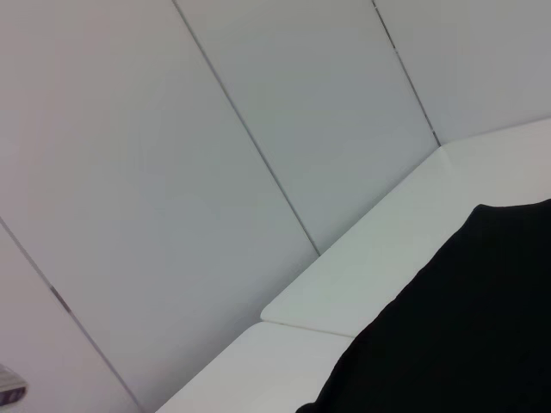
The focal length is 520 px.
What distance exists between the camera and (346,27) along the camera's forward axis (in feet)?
3.33

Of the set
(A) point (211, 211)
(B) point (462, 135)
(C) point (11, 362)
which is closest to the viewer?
(C) point (11, 362)

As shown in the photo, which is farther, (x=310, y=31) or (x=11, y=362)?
(x=310, y=31)

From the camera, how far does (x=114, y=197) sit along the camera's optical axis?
0.82m

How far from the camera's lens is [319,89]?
3.253 ft

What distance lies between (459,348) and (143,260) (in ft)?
1.69

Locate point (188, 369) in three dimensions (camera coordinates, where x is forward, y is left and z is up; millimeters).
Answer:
(882, 156, -272)

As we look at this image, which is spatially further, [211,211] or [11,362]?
[211,211]

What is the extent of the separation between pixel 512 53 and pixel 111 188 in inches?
28.38

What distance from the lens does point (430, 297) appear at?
2.087 ft

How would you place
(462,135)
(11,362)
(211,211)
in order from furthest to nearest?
(462,135) > (211,211) > (11,362)

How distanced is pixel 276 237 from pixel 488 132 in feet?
1.59

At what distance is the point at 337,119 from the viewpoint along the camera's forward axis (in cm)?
101.4

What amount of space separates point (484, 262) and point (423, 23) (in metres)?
0.56

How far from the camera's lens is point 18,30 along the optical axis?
2.439ft

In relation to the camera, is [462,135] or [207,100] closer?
[207,100]

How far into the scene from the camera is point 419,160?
3.690ft

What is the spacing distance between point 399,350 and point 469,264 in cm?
15.4

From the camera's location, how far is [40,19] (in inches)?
29.79

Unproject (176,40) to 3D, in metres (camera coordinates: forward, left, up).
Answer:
(0.853, 0.170, 0.273)

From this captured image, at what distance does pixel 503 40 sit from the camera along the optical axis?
3.029ft

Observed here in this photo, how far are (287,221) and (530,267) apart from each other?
471 millimetres

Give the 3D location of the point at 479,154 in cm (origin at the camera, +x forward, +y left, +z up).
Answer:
(98.7, -37.3, 10.1)
